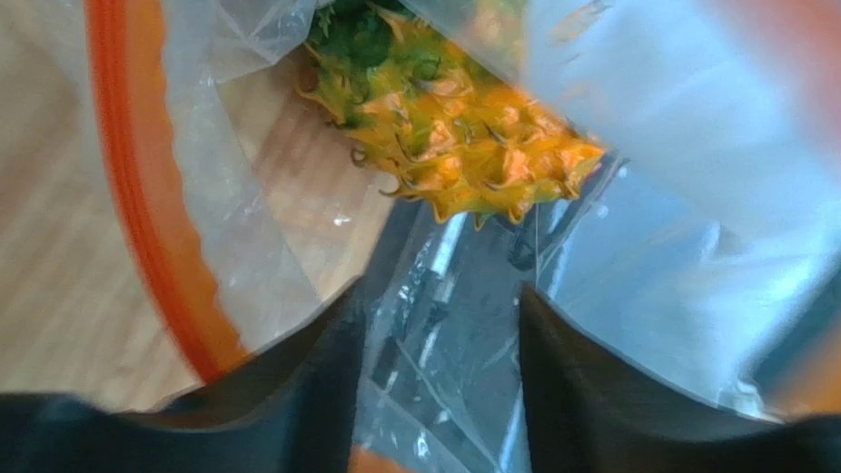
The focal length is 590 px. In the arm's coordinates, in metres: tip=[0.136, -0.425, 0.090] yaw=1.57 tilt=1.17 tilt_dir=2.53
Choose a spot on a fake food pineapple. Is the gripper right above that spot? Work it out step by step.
Fake food pineapple: at (482, 155)
Going straight down, the gripper lands at: (250, 270)
Error right in the image ≈ 0.040 m
Error up in the image ≈ 0.039 m
Image right, in the arm's axes = (cos(yaw), sin(yaw)) = (cos(1.57), sin(1.57)) = (0.001, 1.000)
Image up, in the arm's axes = (-sin(yaw), cos(yaw)) = (-1.000, 0.001)
Move = error right × image right + error up × image up = 0.040 × (0.001, 1.000) + 0.039 × (-1.000, 0.001) = (-0.039, 0.040) m
Goal = tip + move = (0.136, -0.425) + (-0.039, 0.040) = (0.097, -0.385) m
Length of the move = √((-0.039)² + 0.040²) = 0.056 m
Lined up (within 0.02 m)? 0.056 ≥ 0.02, so no
